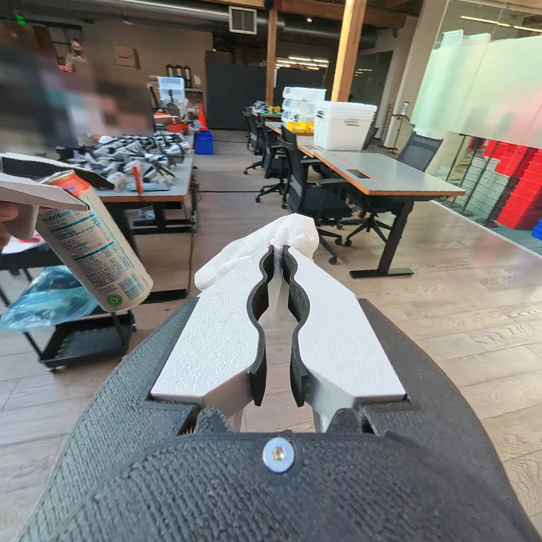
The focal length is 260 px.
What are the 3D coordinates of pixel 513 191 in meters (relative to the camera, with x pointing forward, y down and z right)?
(3.169, -0.989, 3.010)

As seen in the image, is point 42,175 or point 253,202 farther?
point 253,202

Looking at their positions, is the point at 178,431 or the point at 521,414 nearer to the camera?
the point at 178,431

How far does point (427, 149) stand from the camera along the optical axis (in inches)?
88.84

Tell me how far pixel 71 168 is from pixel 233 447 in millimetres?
353

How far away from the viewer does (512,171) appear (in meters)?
3.061

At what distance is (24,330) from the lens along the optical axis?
1.039 meters

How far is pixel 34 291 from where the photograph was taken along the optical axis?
3.924 feet

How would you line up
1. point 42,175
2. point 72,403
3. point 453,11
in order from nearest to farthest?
point 42,175 → point 72,403 → point 453,11

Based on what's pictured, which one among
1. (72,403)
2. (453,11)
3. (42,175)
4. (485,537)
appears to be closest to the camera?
(485,537)

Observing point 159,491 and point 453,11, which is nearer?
point 159,491

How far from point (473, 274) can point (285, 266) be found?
283.3 cm

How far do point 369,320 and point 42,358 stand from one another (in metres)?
1.720

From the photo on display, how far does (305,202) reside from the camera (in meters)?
2.144

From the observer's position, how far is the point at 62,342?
1.449 m

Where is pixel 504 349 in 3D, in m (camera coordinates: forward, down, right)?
(1.610, 0.492, 1.474)

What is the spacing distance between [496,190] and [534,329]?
2326 mm

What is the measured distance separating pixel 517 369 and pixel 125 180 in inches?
97.79

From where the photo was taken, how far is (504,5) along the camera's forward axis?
110.05 inches

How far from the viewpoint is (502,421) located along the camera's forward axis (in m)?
1.243

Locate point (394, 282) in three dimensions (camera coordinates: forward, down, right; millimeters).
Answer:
(2149, 93, 1030)

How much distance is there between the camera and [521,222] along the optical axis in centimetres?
318.7

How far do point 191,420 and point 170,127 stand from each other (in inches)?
138.33
